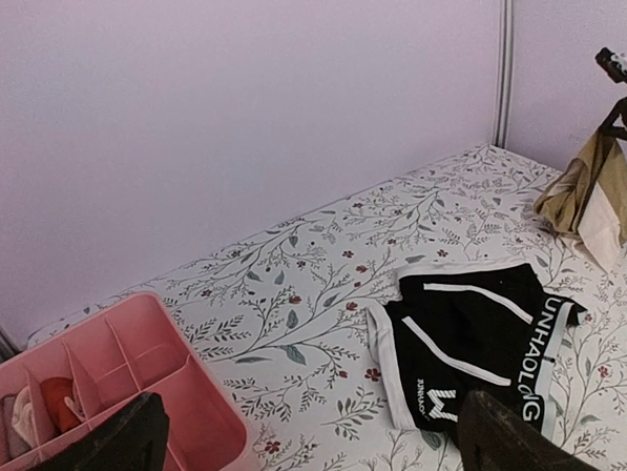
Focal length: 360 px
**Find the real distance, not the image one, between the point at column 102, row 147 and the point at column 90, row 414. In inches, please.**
Looks like 12.5 in.

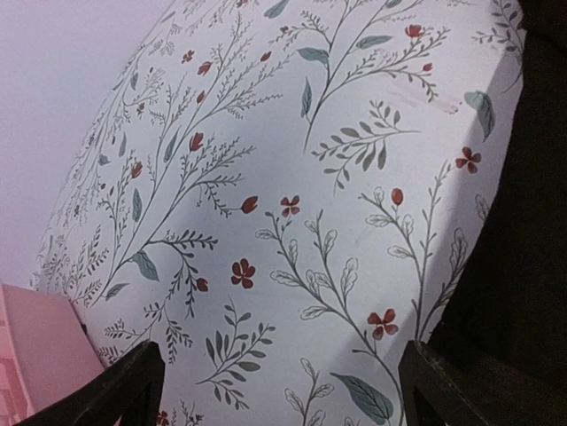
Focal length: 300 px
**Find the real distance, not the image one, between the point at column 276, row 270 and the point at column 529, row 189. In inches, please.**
Looks like 4.9 in.

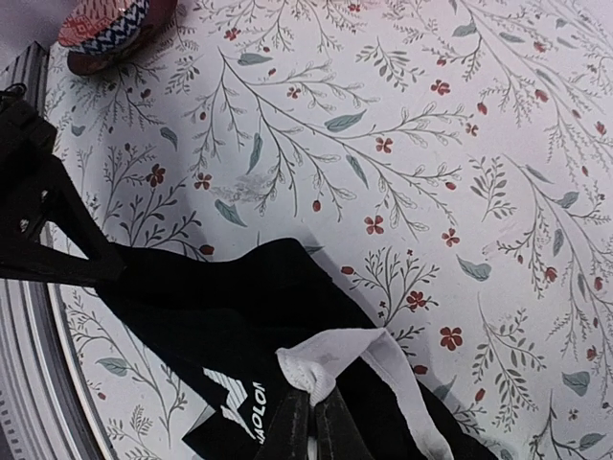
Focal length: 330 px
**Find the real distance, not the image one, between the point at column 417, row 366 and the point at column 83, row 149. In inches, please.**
Looks like 13.7 in.

